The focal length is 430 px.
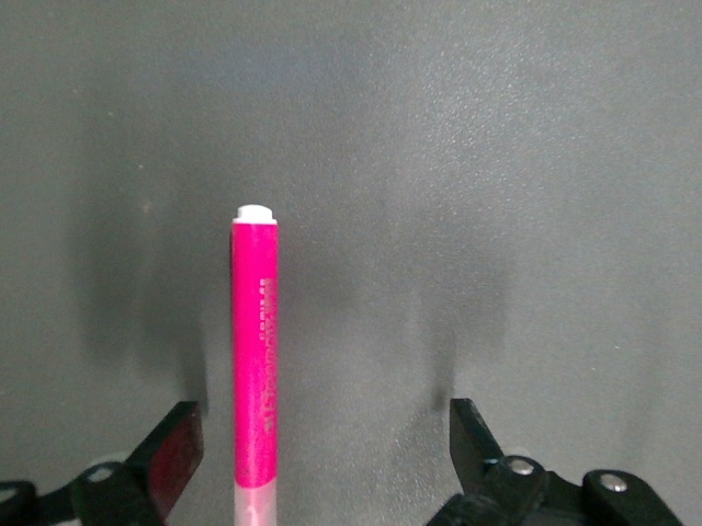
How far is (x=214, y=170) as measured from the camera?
15.3 cm

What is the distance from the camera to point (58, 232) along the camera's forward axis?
154mm

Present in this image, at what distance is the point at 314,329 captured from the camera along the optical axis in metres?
0.16

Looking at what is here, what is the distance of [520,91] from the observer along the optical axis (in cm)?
15.3

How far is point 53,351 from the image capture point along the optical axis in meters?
0.16

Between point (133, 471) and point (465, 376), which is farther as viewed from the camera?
point (465, 376)

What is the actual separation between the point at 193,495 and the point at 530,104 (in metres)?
0.19

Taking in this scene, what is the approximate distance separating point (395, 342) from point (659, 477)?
0.11 metres

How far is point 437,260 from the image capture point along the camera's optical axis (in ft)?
0.51

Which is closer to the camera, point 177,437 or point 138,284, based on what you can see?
point 177,437

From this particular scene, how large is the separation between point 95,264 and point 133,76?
70 mm

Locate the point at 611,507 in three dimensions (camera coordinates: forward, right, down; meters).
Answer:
(0.088, 0.054, 0.050)

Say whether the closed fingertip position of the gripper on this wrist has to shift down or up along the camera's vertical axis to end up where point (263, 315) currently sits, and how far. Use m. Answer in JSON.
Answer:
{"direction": "up", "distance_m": 0.046}

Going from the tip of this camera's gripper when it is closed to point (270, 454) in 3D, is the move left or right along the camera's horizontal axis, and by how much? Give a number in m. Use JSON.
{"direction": "left", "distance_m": 0.019}

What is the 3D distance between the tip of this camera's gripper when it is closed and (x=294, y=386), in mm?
23

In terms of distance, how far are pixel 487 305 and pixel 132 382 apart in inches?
5.32

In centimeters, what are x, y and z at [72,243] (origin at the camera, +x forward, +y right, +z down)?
(15.5, -10.3, -0.9)

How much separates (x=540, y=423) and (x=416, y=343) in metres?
0.06

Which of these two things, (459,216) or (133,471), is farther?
(459,216)

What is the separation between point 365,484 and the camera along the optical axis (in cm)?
16.0

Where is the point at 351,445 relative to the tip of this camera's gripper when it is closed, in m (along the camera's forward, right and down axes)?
(-0.005, 0.009, 0.005)

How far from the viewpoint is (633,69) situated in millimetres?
152

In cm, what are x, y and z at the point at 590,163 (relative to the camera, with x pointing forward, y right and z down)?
(15.4, 8.6, -3.8)

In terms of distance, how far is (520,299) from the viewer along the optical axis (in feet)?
0.51

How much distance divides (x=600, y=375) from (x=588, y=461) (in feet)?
0.11
